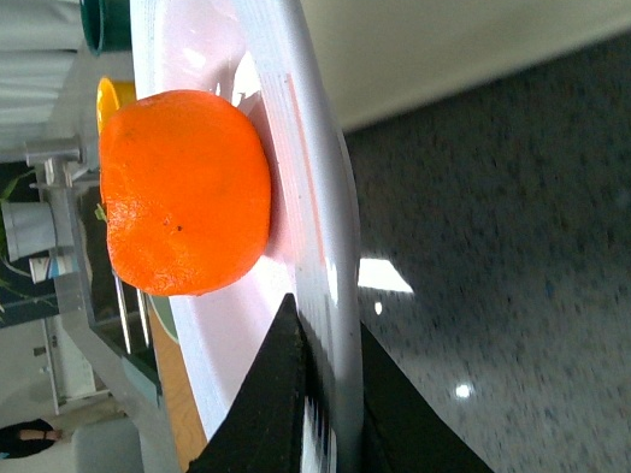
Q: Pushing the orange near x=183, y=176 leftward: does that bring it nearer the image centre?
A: no
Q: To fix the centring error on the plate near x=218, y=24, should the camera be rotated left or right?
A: left
